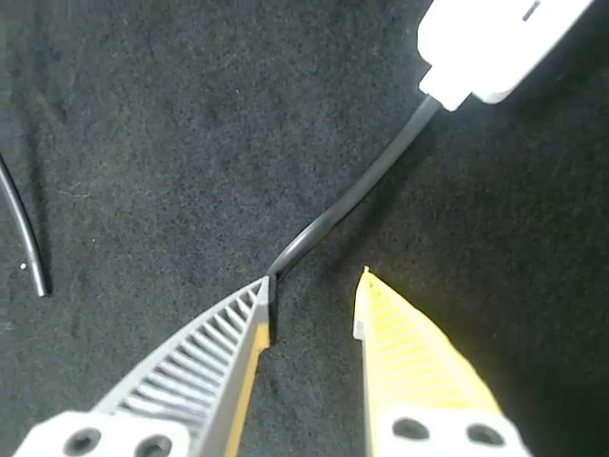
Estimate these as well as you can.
range offset the spot at (166, 213) behind the spot at (591, 251) - 1.2 inches
range offset the spot at (194, 277) behind the spot at (516, 290) - 1.0 inches
range offset the spot at (200, 157) behind the spot at (564, 52) - 1.1 inches
